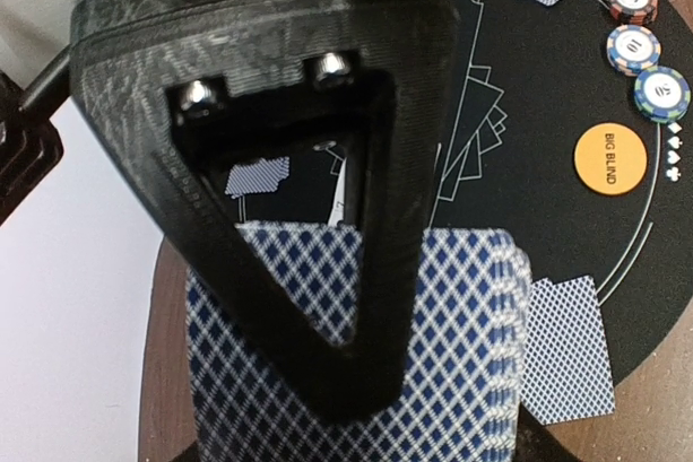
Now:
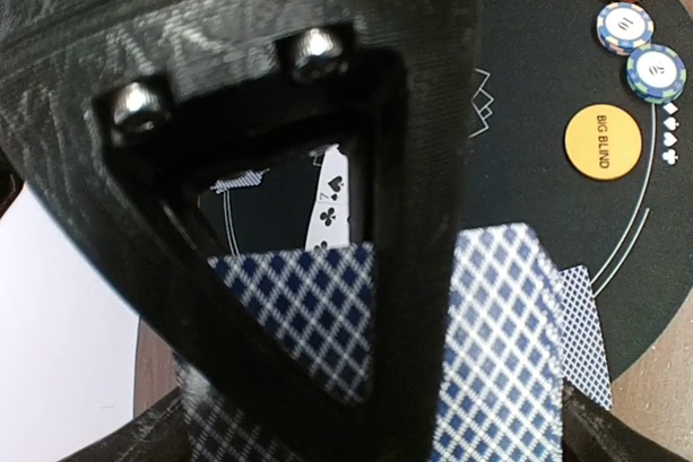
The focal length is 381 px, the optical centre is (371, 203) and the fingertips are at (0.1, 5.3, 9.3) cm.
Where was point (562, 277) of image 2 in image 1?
[569, 286]
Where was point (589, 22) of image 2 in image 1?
[599, 43]
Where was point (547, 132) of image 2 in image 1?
[558, 149]
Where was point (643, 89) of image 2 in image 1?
[649, 109]
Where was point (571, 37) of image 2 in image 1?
[581, 57]
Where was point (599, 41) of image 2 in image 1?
[609, 61]
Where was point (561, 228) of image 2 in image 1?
[569, 239]
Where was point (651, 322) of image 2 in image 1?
[653, 330]
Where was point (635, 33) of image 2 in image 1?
[643, 55]
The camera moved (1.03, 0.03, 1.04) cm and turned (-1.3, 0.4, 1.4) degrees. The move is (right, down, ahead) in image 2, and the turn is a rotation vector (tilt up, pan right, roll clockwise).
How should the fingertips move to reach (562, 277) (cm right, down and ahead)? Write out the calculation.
In image 1: (569, 286)
Lens distortion: too large to triangulate
Depth by eye ≈ 19.7 cm
Right of the camera ≈ 10.9 cm
Down from the camera ≈ 4.2 cm
Offset = (right, down, depth) - fingertips = (10.9, 4.2, 19.7) - (0.1, 5.3, 9.3) = (10.8, -1.1, 10.4) cm
Is that point where the fingertips would close? no
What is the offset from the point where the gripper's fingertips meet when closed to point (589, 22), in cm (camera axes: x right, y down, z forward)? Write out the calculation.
In image 1: (599, 43)
Lens distortion: too large to triangulate
Depth by eye ≈ 21.9 cm
Right of the camera ≈ 15.4 cm
Down from the camera ≈ -12.9 cm
Offset = (right, down, depth) - fingertips = (15.4, -12.9, 21.9) - (0.1, 5.3, 9.3) = (15.3, -18.2, 12.6) cm
Is that point where the fingertips would close? no
